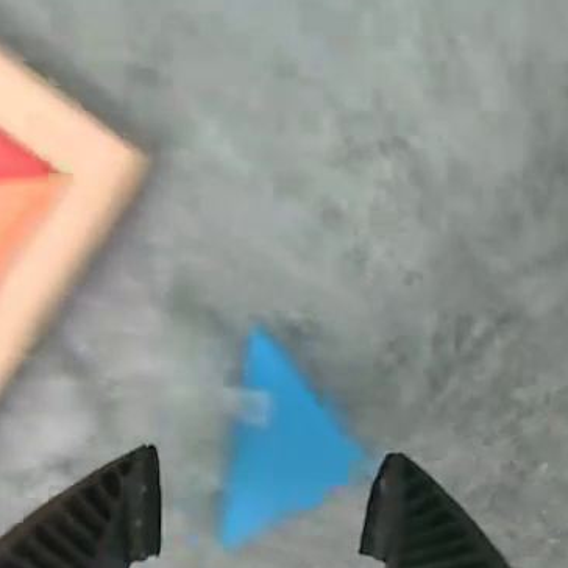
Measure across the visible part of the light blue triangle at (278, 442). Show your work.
Physical span ~ 2.9 cm
Edge pixels: (230, 434), (364, 458)
Apparent span = sqrt((364 - 230)**2 + (458 - 434)**2) = 136 px
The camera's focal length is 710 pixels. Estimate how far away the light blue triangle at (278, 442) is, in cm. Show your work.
Depth = focal length * physical span / apparent span = 710 * 2.9 / 136 = 15.1 cm
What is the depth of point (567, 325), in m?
0.14
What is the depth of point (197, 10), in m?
0.12
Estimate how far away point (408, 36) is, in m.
0.12
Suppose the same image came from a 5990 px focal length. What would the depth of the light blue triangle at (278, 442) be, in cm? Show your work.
Depth = focal length * physical span / apparent span = 5990 * 2.9 / 136 = 127.7 cm
